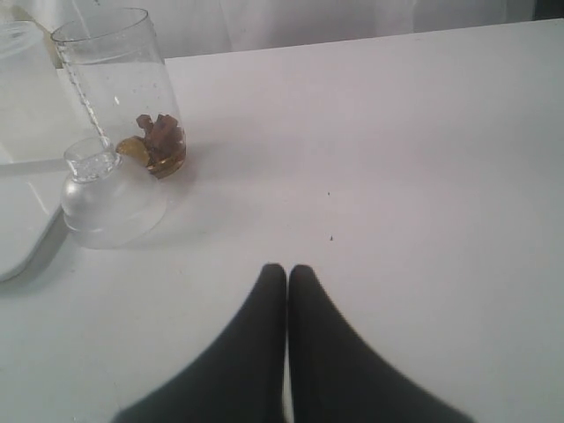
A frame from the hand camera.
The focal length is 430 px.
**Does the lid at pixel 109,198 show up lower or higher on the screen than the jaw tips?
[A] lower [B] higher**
[B]

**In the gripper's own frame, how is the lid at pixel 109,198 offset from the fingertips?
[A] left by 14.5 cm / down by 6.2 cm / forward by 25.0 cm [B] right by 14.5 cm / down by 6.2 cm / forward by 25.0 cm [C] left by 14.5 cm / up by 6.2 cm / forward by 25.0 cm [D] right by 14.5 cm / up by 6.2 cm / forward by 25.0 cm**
[A]

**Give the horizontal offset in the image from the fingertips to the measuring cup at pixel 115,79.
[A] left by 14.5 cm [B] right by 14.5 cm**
[A]

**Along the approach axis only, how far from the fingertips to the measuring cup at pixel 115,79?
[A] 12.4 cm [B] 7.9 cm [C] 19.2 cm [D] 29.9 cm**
[D]

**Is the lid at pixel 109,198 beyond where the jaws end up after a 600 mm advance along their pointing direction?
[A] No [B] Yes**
[A]

